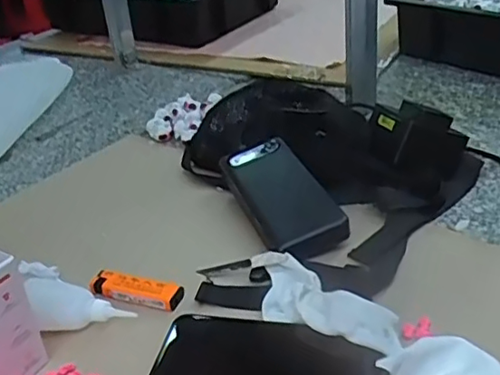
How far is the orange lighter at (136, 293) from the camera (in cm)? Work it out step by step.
Opposite edges: (91, 281), (182, 299)
Actual size ≈ 7.8 cm
Size in the image = sqrt((182 - 91)^2 + (299 - 281)^2) = 93 px
Focal length ≈ 600 px
Distance from the camera = focal length * actual size / size in the image = 600 * 7.8 / 93 = 50.3 cm
